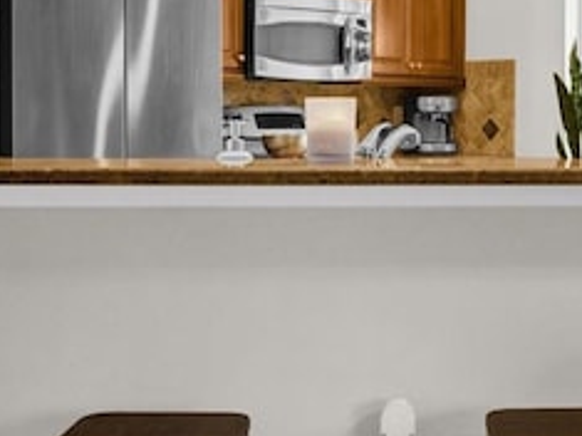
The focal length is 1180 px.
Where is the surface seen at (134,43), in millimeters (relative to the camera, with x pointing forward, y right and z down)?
(4311, -563, -635)

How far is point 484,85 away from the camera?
6210mm

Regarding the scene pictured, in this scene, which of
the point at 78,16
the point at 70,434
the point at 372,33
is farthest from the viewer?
the point at 372,33

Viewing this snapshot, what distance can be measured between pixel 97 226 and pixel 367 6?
3583 mm

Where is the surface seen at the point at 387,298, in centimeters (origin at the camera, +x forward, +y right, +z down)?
(233, 19, 16)

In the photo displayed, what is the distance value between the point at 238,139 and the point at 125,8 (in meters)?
1.24

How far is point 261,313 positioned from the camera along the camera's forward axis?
2331 mm

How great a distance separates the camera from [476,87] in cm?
625

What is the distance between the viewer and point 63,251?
2.30 meters

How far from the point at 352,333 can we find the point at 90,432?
0.54 m

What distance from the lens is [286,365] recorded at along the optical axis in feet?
7.70

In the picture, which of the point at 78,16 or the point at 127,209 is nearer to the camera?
the point at 127,209

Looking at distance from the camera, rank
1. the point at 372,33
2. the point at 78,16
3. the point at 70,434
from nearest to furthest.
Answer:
the point at 70,434, the point at 78,16, the point at 372,33

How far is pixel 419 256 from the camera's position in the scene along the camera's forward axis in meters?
2.32

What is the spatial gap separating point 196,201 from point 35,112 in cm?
204

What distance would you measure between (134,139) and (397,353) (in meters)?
2.20

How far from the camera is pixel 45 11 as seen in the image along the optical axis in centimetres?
416

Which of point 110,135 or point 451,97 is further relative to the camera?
point 451,97

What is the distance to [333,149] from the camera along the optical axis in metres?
2.34

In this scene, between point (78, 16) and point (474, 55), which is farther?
point (474, 55)

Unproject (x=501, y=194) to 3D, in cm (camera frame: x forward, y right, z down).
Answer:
(223, 40, -4)

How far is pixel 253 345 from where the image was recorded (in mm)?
2339

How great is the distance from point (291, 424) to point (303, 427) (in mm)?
25
